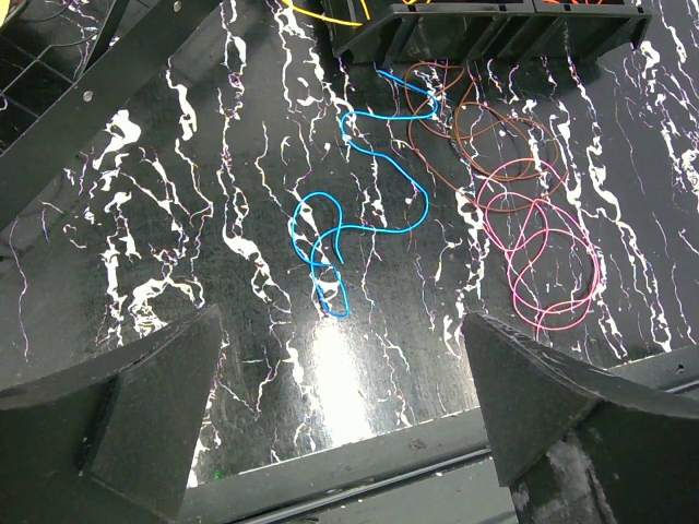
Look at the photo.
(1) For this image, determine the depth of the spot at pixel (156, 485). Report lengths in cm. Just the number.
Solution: 9.5
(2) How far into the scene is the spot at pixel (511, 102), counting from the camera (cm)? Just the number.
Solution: 45.4
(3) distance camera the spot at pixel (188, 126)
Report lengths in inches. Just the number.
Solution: 14.3
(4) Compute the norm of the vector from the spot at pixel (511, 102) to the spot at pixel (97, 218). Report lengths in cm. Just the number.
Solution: 41.5
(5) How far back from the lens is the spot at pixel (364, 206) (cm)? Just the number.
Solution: 38.8
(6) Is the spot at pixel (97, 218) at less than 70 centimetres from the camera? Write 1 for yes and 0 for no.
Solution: 1
